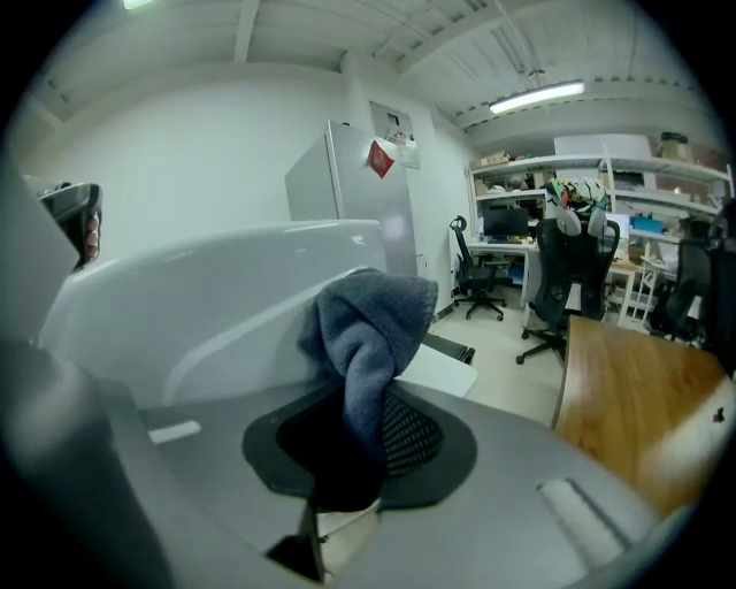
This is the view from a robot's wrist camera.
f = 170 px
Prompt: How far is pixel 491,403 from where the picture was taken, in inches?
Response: 34 in

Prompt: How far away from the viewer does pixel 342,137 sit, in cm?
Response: 58 cm

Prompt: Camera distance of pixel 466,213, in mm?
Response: 2288 mm

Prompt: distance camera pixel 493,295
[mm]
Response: 2203 mm

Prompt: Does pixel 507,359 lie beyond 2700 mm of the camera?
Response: no

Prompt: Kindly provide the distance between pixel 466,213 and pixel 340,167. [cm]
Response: 243 cm

